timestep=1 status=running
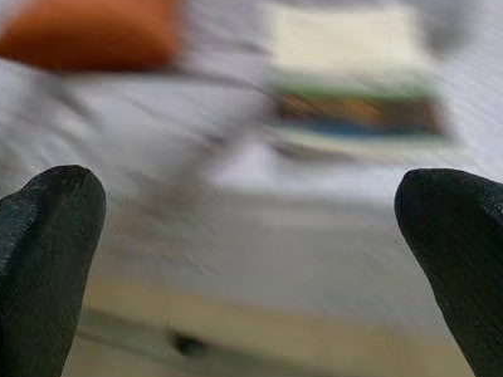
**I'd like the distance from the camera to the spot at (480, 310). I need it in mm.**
78 millimetres.

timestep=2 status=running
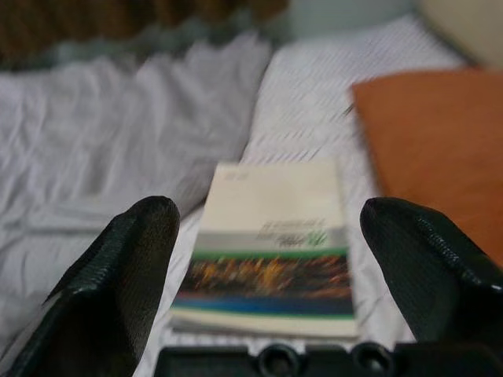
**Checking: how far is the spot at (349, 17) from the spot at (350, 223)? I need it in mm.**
760 millimetres.

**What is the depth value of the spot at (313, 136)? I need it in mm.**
587 millimetres.

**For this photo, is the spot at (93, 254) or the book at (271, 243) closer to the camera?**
The spot at (93, 254).

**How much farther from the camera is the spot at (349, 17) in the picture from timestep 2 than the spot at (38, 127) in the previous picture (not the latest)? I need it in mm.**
308 millimetres.

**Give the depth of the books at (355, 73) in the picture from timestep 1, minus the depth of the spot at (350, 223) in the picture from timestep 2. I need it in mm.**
232 millimetres.

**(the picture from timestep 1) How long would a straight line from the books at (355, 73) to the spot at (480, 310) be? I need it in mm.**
604 millimetres.

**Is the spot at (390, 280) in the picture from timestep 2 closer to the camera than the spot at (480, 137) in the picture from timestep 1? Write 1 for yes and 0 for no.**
1

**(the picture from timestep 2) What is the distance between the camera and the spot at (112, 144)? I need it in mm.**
677 millimetres.

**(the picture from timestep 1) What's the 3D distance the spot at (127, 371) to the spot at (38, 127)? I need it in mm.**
488 millimetres.

